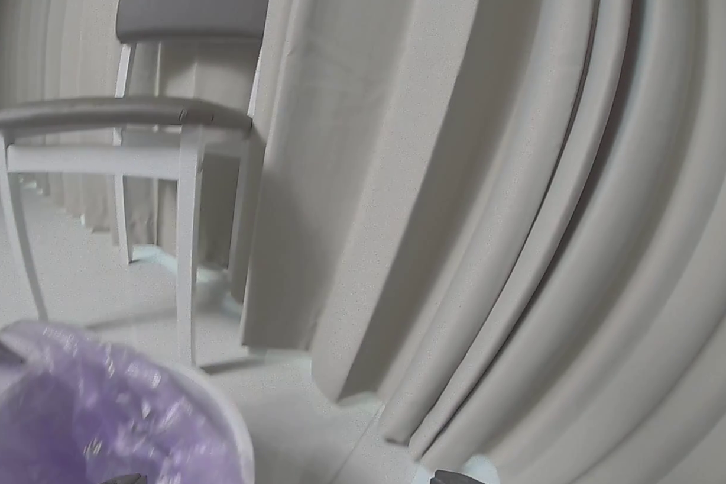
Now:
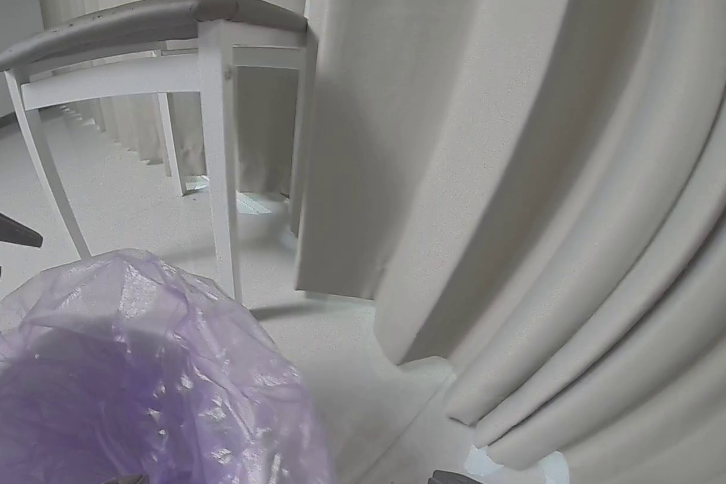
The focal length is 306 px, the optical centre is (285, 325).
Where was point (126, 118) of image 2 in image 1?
[75, 187]
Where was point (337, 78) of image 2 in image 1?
[279, 173]
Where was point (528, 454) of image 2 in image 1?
[454, 459]
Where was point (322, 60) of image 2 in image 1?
[268, 158]
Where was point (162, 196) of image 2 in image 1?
[111, 263]
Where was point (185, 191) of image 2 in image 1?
[131, 259]
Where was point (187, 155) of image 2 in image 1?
[133, 226]
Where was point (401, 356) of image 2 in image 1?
[337, 394]
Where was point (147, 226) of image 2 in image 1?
[98, 291]
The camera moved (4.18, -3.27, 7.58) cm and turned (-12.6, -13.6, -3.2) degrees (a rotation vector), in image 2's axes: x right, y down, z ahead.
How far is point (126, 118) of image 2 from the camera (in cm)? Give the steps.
In image 1: (75, 187)
Lens distortion: too large to triangulate
Depth ≈ 89.7 cm
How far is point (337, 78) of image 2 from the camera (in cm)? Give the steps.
In image 1: (279, 173)
Lens distortion: too large to triangulate
Depth ≈ 28.7 cm
